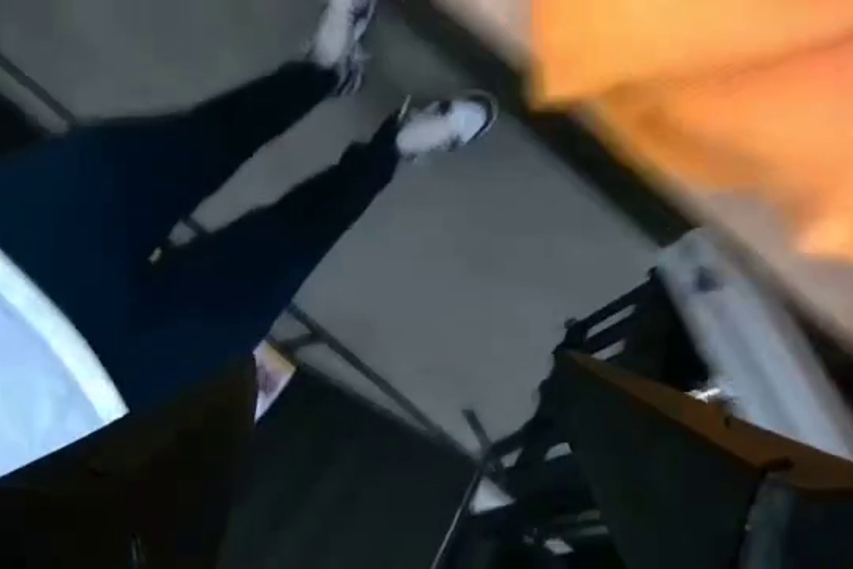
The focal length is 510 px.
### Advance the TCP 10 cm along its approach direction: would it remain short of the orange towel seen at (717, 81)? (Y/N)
N

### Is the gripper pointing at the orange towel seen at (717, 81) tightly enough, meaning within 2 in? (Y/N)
N

